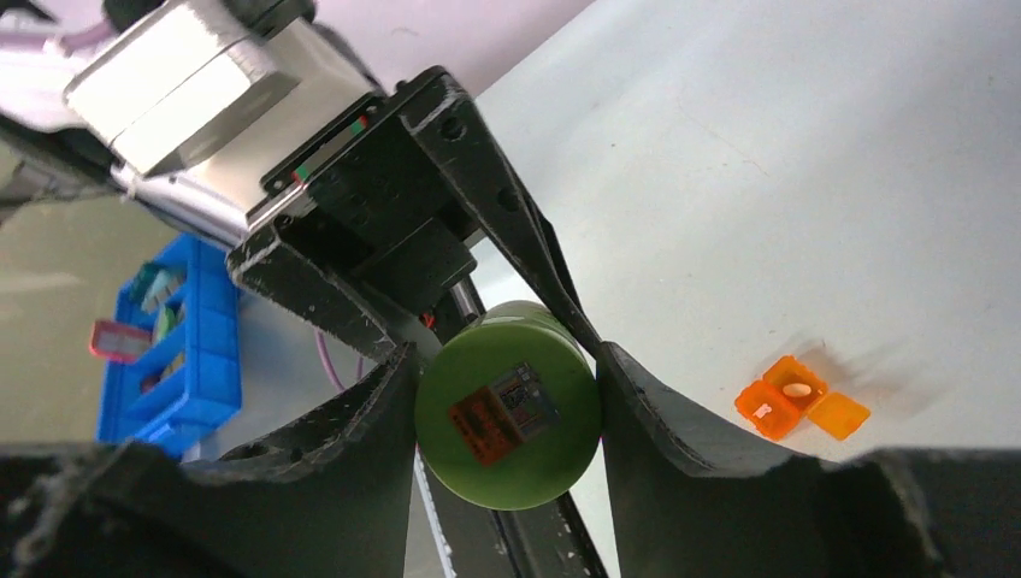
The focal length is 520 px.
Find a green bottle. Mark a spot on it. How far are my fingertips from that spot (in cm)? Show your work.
Where the fingertips would meet: pixel (513, 351), depth ≈ 14.9 cm
Green bottle: pixel (508, 412), depth ≈ 12.3 cm
Forward = object depth − fingertip depth = 12.3 − 14.9 = -2.6 cm
Right of the fingertips ≈ -0.1 cm
Down from the fingertips ≈ 1.2 cm
Distance = √(forward² + right² + down²) = √((-2.6)² + (-0.1)² + 1.2²) = 2.9 cm
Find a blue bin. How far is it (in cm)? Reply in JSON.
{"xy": [167, 416], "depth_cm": 66.9}
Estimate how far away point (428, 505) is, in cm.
51.6
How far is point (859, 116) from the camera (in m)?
0.462
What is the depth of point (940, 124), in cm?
42.5
